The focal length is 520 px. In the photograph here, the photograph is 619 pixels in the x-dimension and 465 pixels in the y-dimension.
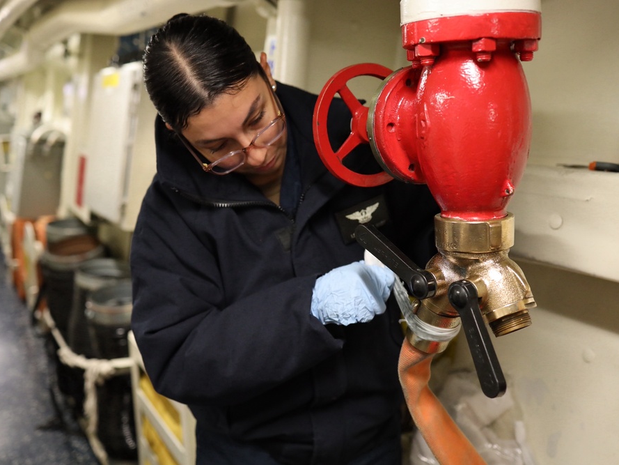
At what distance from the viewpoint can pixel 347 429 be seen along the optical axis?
1.03 m

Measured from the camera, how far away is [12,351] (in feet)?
10.3

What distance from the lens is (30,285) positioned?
357 cm

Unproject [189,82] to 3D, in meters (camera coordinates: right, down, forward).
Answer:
(-0.20, -0.25, 0.87)

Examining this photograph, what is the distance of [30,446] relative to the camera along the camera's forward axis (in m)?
2.32

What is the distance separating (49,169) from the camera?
3.80 m

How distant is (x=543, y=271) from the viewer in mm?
1093

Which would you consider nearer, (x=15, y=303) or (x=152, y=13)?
(x=152, y=13)

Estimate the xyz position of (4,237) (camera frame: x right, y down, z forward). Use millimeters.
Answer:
(-2851, 45, 4818)

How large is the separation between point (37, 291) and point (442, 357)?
2922 mm

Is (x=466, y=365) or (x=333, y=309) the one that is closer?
(x=333, y=309)

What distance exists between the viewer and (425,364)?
826 millimetres

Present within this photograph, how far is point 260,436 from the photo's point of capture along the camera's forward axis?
104cm

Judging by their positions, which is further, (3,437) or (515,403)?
(3,437)

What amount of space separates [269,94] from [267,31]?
65 cm

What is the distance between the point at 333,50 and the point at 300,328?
0.92 metres

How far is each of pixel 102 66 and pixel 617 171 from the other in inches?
120

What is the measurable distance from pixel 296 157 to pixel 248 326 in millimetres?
379

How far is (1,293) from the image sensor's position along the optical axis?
404 cm

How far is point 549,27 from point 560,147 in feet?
0.80

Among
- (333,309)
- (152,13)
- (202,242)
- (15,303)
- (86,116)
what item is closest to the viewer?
(333,309)

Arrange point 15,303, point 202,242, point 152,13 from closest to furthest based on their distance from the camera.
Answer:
1. point 202,242
2. point 152,13
3. point 15,303

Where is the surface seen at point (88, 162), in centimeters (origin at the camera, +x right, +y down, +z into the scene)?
(-118, -37, 275)
